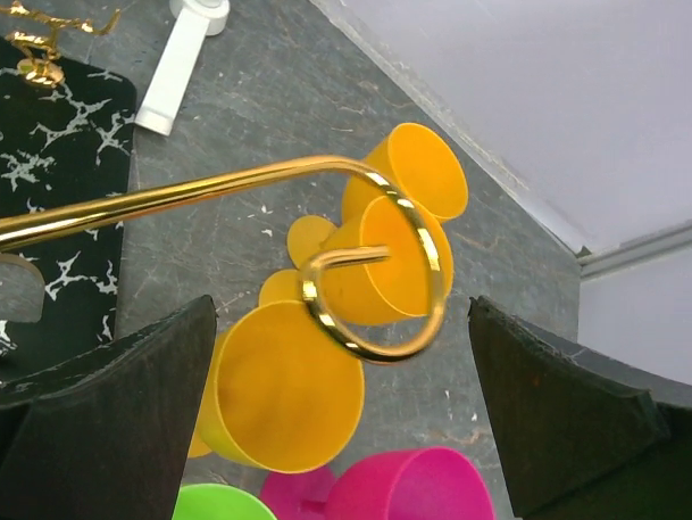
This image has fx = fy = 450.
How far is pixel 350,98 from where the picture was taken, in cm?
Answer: 58.3 centimetres
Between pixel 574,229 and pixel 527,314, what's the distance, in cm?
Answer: 23.5 centimetres
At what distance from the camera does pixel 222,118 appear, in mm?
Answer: 454 millimetres
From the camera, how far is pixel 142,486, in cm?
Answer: 9.6 centimetres
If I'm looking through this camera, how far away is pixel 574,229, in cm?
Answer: 77.5 centimetres
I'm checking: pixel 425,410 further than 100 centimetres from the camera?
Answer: No
